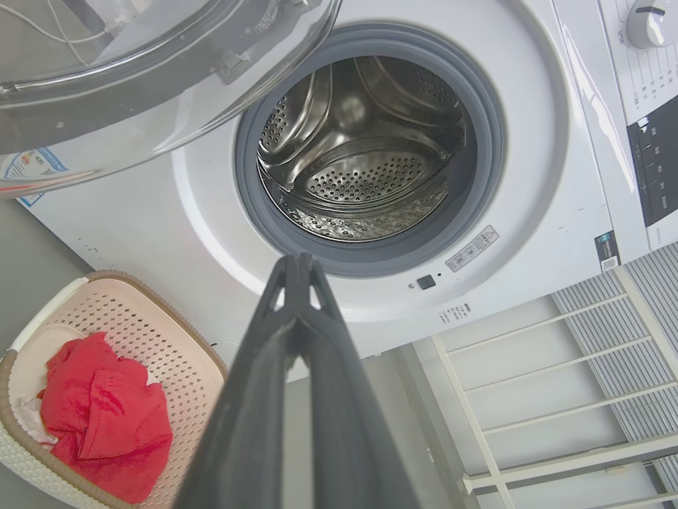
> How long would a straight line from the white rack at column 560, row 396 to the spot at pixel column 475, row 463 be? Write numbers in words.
five hundred ninety-three millimetres
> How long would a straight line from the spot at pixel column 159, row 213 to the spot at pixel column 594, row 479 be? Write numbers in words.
two thousand two hundred thirty-four millimetres
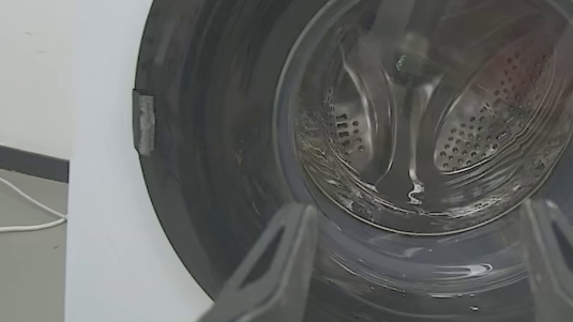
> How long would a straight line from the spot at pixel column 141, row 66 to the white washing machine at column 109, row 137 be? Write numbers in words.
eighty-six millimetres
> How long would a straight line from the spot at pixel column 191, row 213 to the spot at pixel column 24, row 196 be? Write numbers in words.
seven hundred ninety-four millimetres
